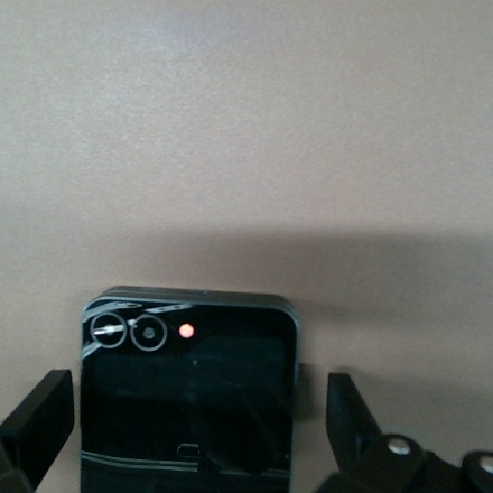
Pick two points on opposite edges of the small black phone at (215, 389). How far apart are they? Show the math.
Actual span ≈ 6.8 cm
Edges: (81, 389), (294, 389)
Apparent span = 294 - 81 = 213 px
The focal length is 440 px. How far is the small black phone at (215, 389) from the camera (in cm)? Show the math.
Depth = focal length × actual span / apparent span = 440 × 6.8 / 213 = 14.0 cm
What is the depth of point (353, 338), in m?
0.151
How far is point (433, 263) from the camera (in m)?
0.147
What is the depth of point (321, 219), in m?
0.149
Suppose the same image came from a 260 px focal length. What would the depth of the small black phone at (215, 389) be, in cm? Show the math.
Depth = focal length × actual span / apparent span = 260 × 6.8 / 213 = 8.3 cm
